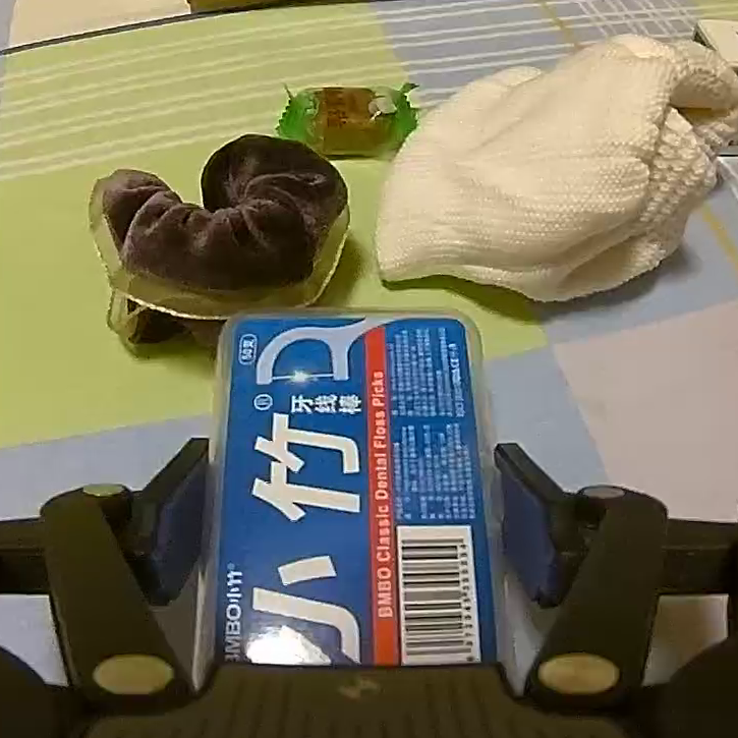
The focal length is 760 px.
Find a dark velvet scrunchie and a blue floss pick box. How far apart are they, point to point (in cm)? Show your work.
Dark velvet scrunchie: at (224, 233), depth ≈ 16.2 cm
Blue floss pick box: at (355, 483), depth ≈ 13.0 cm
Gap in the image plane ≈ 5.3 cm
Depth gap = 16.2 - 13.0 = 3.2 cm
Total distance = sqrt(gap in the image plane^2 + depth gap^2) = sqrt(5.3^2 + 3.2^2) = 6.2 cm
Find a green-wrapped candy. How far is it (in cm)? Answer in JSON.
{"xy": [346, 118], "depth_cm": 22.5}
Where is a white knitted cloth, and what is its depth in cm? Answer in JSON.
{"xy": [555, 177], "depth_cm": 17.0}
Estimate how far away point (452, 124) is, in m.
0.202
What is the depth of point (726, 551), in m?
0.085
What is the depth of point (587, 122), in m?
0.170
